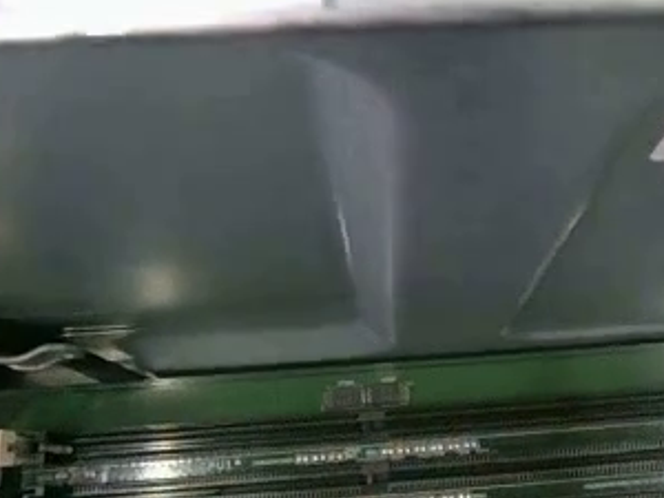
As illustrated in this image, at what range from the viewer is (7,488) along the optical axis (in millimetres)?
169

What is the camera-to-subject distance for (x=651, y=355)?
6.92 inches

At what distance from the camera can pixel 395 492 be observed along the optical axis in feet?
0.579

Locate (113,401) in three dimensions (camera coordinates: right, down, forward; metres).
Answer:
(-0.044, 0.031, 0.187)

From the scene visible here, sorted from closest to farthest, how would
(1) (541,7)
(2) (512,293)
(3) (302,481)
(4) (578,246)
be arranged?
(1) (541,7)
(4) (578,246)
(2) (512,293)
(3) (302,481)

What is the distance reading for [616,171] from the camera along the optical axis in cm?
8.8

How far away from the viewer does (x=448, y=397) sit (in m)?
0.181

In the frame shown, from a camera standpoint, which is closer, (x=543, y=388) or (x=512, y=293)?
(x=512, y=293)

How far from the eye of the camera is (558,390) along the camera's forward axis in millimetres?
179

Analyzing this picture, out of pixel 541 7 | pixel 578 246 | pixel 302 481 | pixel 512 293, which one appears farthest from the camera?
pixel 302 481

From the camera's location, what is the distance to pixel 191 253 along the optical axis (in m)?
0.123

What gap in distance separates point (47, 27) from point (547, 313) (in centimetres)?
12.4

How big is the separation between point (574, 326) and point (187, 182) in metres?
0.094

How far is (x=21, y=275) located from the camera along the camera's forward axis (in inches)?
5.14

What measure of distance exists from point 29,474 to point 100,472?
0.014m

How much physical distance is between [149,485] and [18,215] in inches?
3.52

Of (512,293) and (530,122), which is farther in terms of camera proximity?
(512,293)

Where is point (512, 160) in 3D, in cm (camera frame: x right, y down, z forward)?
(1.8, -0.9, 8.4)

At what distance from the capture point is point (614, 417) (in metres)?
0.176

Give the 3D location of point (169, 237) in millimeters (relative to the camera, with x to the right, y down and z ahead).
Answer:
(-20, -1, 117)

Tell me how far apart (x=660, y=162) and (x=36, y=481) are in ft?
0.448

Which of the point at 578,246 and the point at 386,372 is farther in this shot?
the point at 386,372

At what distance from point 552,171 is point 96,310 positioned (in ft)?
0.297
